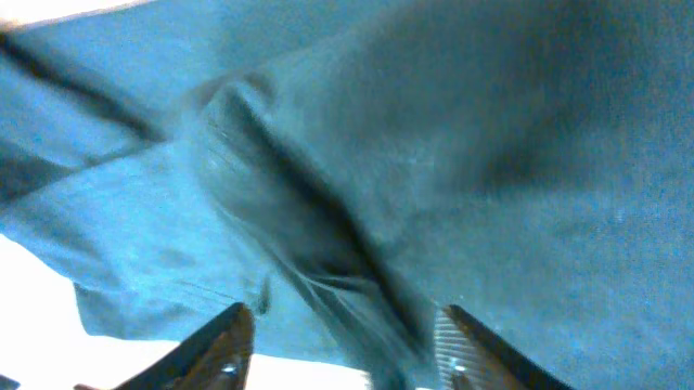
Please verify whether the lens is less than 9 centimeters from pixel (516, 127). no
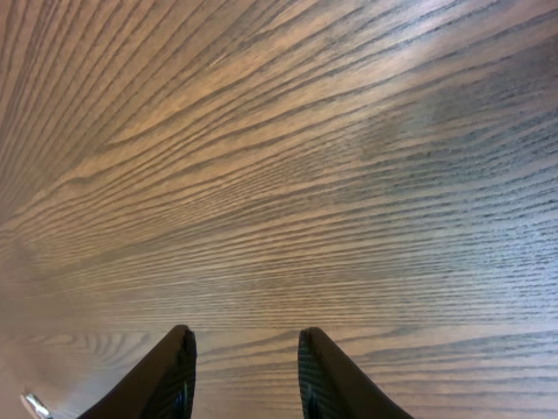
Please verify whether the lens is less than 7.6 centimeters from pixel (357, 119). no
